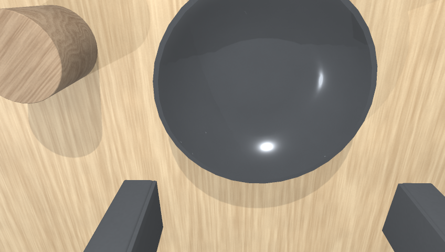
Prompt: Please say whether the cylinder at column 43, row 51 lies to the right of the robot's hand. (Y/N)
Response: N

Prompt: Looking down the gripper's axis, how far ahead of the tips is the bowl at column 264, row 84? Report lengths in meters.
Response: 0.127 m

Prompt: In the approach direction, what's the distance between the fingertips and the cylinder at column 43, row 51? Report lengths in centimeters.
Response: 8.6 cm

